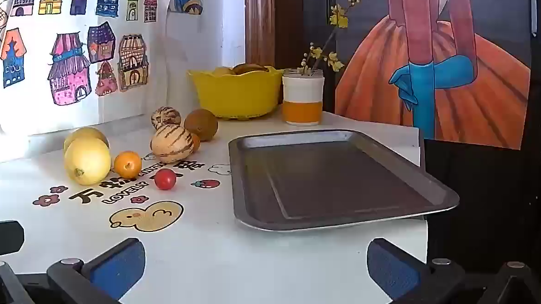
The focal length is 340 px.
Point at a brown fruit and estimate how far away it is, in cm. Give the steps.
Pixel: (202, 122)
Endpoints: (189, 113), (215, 133)
Size in the image = sqrt((215 - 189)**2 + (133 - 113)**2) = 33 px
Real size ~ 5.3 cm
Depth = focal length * real size / size in the image = 340 * 5.3 / 33 = 54.6 cm
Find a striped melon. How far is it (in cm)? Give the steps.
Pixel: (171, 143)
Endpoints: (155, 156), (188, 131)
Size in the image = sqrt((188 - 155)**2 + (156 - 131)**2) = 41 px
Real size ~ 5.2 cm
Depth = focal length * real size / size in the image = 340 * 5.2 / 41 = 43.1 cm
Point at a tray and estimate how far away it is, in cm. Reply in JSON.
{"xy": [306, 178], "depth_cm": 38.6}
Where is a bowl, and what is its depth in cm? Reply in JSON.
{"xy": [247, 95], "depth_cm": 66.5}
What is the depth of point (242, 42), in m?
0.828
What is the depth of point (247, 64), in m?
0.742
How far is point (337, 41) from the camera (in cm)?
93.5
